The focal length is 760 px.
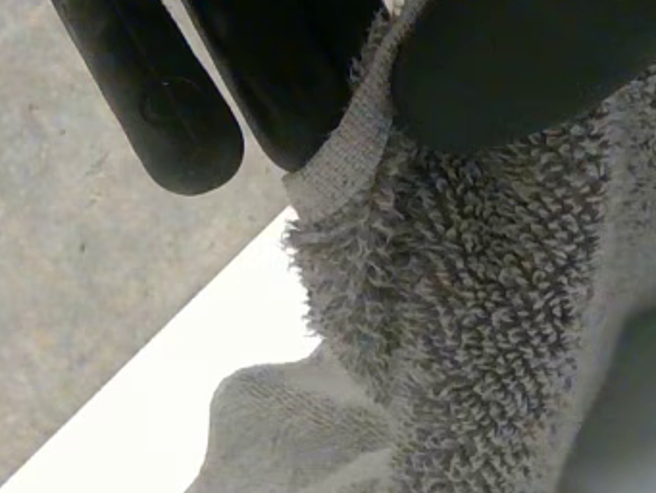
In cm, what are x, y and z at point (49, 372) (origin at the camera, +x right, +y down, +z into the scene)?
(-23.2, 10.4, 66.2)

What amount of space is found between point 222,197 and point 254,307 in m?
0.14

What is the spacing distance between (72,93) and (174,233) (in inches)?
5.75

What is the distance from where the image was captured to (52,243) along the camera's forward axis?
2.126ft

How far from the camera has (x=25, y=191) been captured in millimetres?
635

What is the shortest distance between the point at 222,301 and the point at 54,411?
0.554 feet

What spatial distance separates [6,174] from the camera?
2.058 feet

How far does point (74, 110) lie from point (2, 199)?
0.09 m

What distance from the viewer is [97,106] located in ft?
2.11

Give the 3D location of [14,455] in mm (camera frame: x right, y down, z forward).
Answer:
(-257, 171, 662)

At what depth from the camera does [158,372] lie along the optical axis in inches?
24.66

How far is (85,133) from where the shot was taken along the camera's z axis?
644 millimetres

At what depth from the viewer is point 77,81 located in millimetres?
635

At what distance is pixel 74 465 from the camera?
60.2cm

